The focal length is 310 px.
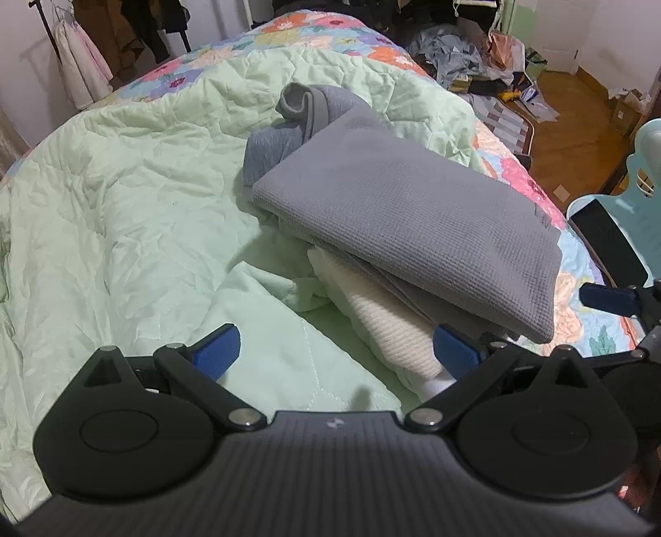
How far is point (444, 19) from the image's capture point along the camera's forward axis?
115.4cm

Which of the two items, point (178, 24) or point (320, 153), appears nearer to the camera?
point (320, 153)

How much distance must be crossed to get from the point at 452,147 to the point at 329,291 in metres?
0.276

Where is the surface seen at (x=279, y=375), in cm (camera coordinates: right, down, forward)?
(-3.7, 7.7, 19.2)

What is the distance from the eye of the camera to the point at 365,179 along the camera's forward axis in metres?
0.246

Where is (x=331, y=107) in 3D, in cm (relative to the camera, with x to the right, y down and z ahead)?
(-0.4, -18.8, 34.6)

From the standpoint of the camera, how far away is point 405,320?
214 mm

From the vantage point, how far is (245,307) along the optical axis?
207mm

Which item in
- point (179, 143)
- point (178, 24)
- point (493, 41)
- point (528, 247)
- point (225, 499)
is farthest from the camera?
point (493, 41)

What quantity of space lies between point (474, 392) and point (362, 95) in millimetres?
475

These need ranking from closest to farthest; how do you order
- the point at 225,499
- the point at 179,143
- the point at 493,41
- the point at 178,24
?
the point at 225,499
the point at 179,143
the point at 178,24
the point at 493,41

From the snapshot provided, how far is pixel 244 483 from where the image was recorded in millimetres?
41

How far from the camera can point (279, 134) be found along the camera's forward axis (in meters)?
0.374

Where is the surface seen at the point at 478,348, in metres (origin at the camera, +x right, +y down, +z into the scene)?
(0.052, 0.032, 0.099)

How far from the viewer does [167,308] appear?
10.57 inches

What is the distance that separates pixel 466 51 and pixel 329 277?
1.556 m

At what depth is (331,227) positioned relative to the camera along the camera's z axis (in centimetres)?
22.0

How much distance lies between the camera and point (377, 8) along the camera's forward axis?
0.995m

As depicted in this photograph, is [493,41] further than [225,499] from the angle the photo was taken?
Yes

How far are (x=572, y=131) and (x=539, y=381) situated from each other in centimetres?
217.9

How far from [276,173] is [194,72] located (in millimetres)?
668

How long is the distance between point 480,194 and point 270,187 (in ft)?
0.571
